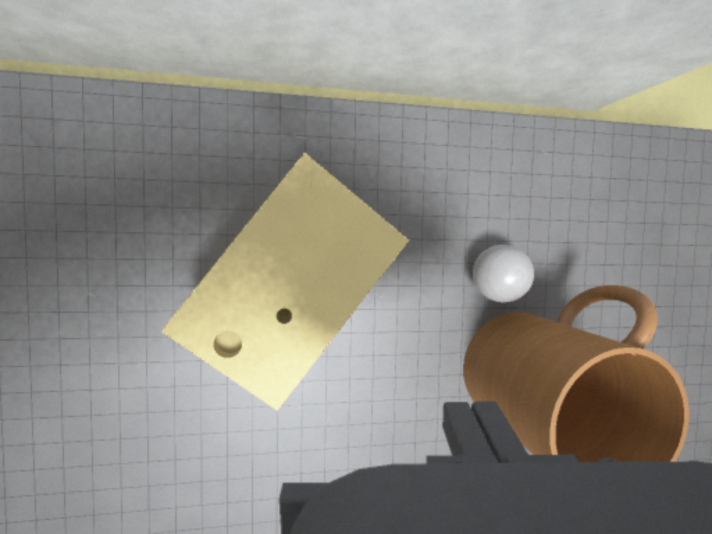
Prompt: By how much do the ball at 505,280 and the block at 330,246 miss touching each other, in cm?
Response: 7

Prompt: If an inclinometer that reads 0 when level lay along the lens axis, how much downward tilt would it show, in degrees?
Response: 79

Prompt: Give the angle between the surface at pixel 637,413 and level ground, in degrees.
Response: 90

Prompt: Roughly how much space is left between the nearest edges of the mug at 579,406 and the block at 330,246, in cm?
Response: 10

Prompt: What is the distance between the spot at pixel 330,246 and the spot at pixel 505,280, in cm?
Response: 12

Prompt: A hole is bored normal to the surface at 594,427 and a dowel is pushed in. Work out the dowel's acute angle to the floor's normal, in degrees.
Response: 90

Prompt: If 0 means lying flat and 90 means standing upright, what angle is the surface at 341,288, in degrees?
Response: 0

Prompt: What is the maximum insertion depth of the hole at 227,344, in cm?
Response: 1

